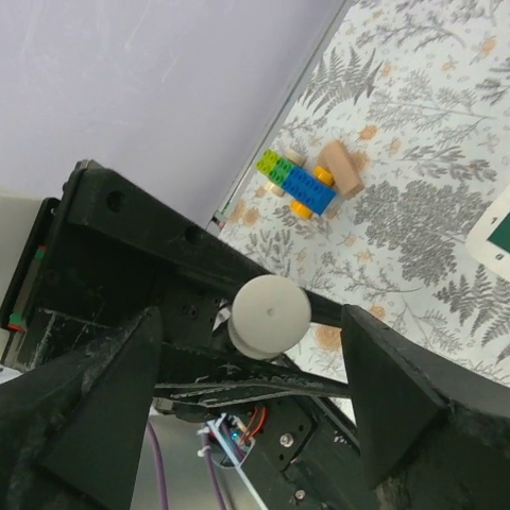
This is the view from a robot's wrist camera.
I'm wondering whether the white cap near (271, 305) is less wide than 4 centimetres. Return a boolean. true
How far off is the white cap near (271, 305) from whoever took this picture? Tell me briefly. Close to 14.0 centimetres.
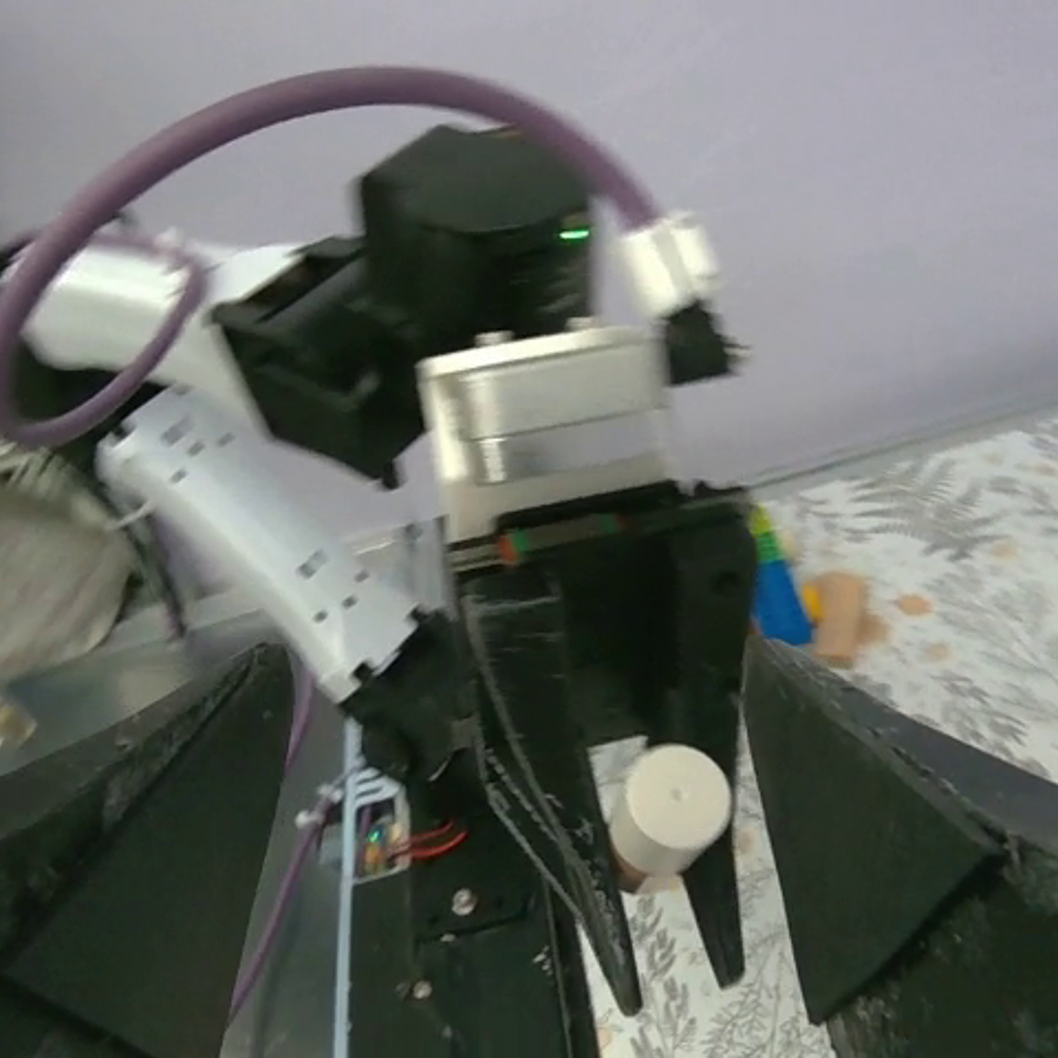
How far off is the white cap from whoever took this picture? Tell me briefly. Close to 20.9 centimetres.
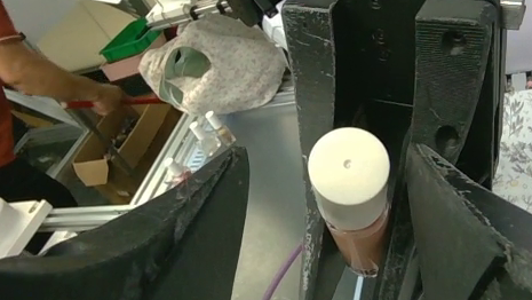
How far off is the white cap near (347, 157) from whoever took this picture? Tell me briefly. Close to 14.3 centimetres.
